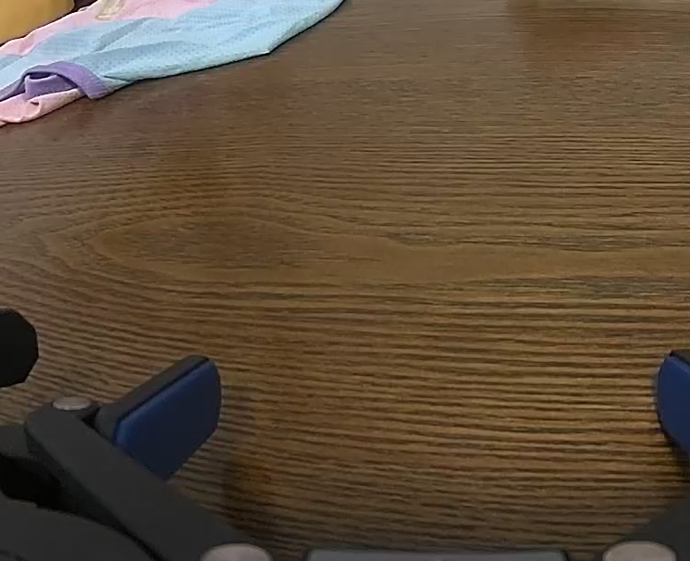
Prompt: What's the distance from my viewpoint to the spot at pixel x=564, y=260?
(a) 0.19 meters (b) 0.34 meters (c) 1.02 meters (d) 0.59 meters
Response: (a)

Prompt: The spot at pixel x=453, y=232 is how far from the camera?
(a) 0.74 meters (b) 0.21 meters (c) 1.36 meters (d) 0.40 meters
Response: (b)

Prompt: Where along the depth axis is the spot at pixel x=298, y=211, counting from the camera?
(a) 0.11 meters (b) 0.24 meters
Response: (b)

